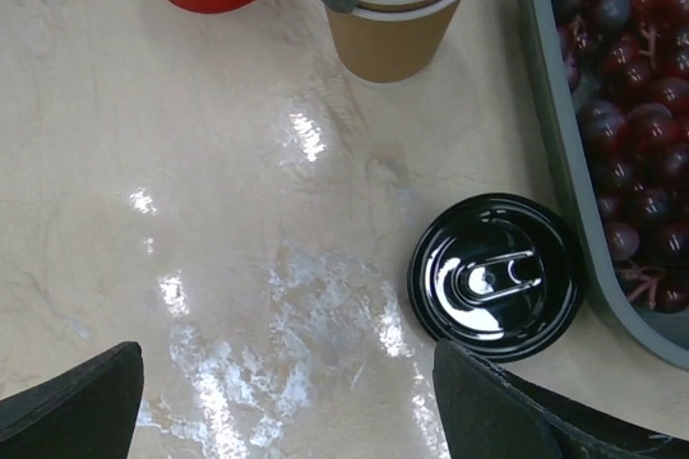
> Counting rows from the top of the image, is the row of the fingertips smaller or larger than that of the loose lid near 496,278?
larger
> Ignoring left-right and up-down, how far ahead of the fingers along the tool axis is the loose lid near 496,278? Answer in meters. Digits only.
0.102
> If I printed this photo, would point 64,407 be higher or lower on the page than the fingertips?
lower
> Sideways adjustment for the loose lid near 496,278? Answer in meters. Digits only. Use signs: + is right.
+0.116
